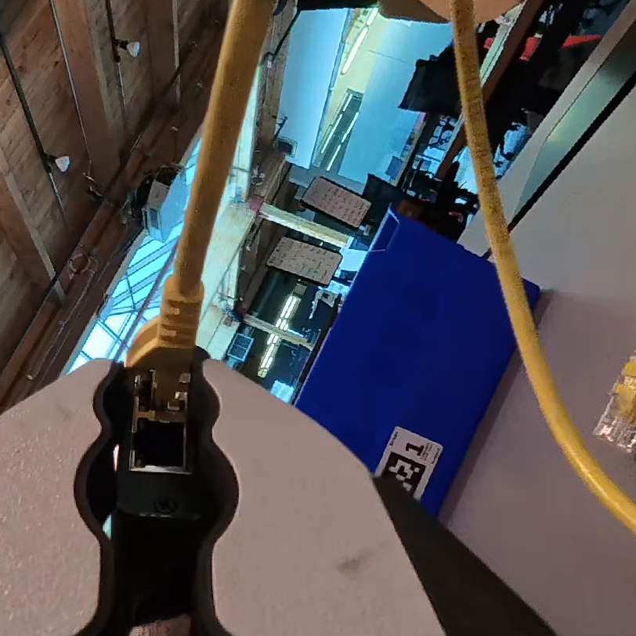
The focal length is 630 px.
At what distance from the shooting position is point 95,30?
4.577 m

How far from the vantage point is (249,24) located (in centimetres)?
10.3

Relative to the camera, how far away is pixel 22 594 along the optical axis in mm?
65

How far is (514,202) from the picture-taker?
26.44 inches
